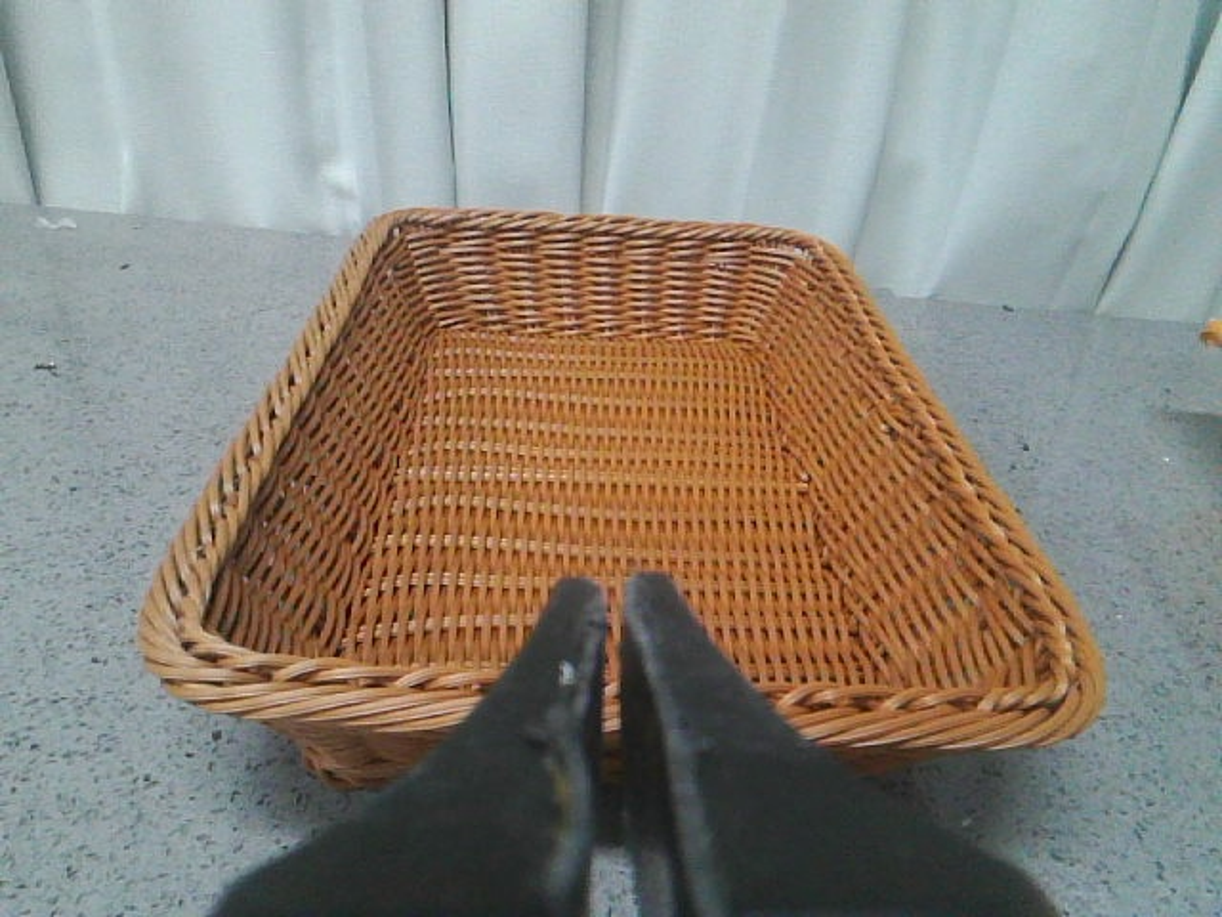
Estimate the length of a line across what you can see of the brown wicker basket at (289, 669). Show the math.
Physical size ≈ 24.3 cm
Opposite edges: (193, 508), (981, 464)
Size in the image = √((981 - 193)² + (508 - 464)²) = 789 px
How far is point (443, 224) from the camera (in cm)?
48.1
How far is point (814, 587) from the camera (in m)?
0.34
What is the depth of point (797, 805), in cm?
6.3
